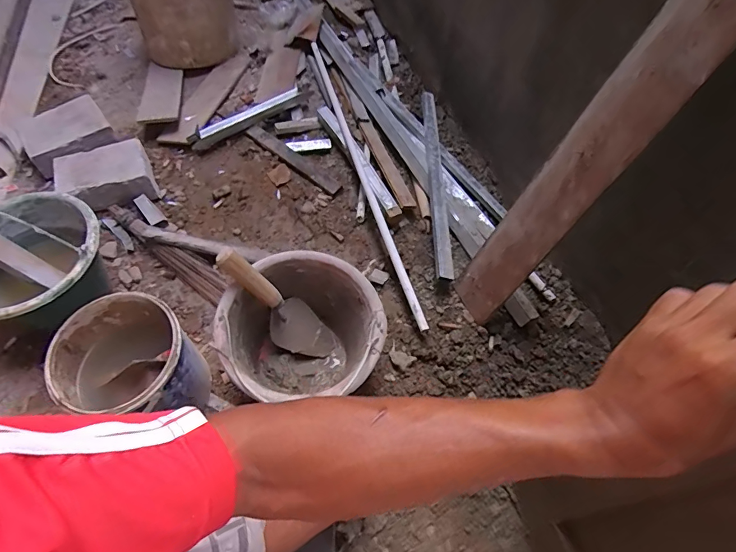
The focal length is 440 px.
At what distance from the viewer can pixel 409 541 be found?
638mm

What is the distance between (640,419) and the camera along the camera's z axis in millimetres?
258

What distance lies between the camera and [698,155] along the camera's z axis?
2.082 ft

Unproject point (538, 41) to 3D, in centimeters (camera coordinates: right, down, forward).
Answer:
(29.4, -40.9, 78.3)

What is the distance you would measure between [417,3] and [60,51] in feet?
3.44

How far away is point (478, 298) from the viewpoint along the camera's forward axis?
2.589 ft

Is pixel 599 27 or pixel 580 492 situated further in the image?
pixel 599 27

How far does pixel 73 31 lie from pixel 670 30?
1579mm

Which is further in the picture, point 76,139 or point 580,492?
point 76,139

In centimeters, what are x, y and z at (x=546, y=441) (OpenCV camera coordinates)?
(10.7, 10.0, 27.2)

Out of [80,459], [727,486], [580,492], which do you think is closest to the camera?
[80,459]

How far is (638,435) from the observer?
258mm

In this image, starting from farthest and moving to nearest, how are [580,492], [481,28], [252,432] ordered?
[481,28] > [580,492] > [252,432]

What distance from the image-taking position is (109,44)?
130.8 centimetres

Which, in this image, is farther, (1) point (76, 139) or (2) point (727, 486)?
(1) point (76, 139)

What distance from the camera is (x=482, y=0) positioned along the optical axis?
0.92m

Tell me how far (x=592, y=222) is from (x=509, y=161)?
236 millimetres

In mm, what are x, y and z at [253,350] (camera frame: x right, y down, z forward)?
(-197, 129, 740)

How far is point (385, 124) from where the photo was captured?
108.8 centimetres

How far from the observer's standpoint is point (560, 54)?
0.76 m

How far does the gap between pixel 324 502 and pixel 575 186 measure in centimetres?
53.1

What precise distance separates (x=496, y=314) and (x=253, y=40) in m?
1.01

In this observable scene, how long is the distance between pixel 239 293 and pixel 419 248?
1.317 feet
